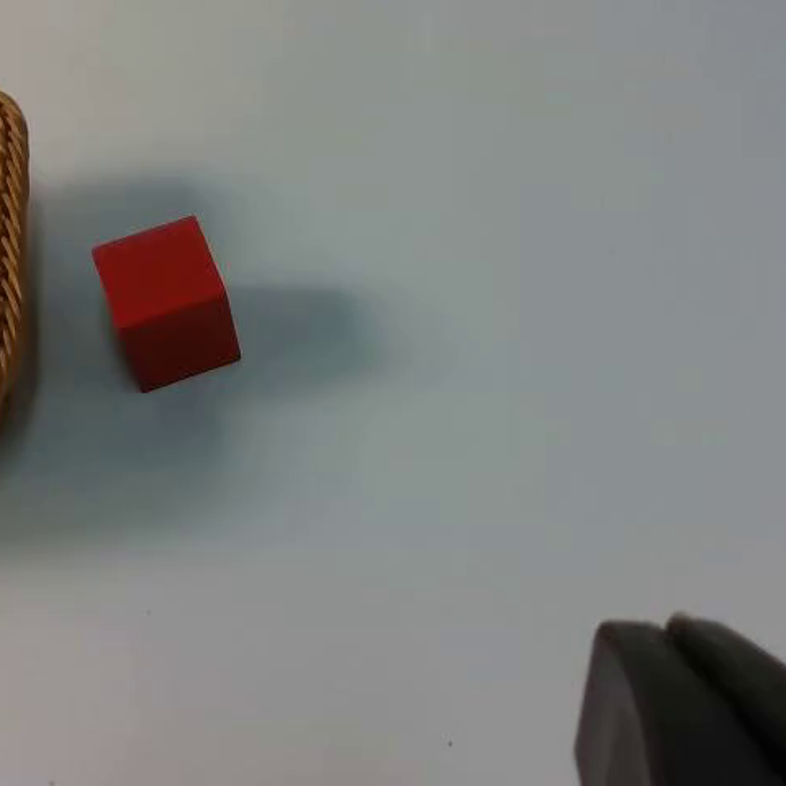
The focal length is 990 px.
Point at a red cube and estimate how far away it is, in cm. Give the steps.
Position in the image: (164, 290)
Endpoints: (144, 232), (191, 373)
Apparent size = sqrt((191 - 144)**2 + (373 - 232)**2) = 149 px
True size ~ 6.5 cm
Distance from the camera = focal length * true size / apparent size = 990 * 6.5 / 149 = 43.2 cm
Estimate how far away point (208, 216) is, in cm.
50.7
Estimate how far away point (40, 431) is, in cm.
45.1
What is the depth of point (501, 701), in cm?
36.2
